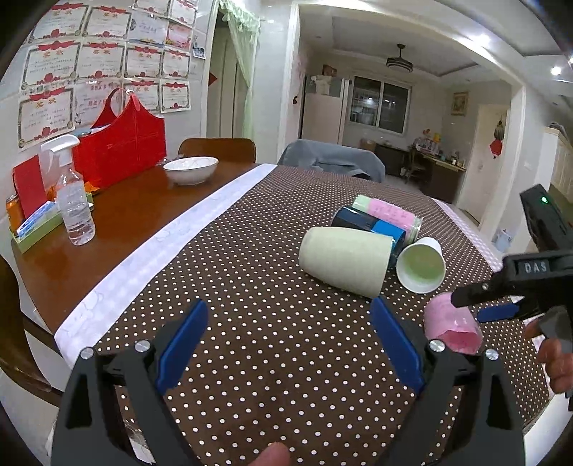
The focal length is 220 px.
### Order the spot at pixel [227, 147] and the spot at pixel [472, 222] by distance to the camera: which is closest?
The spot at pixel [227, 147]

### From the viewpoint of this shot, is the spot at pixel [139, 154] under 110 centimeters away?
Yes

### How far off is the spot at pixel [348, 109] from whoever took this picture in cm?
410.0 centimeters

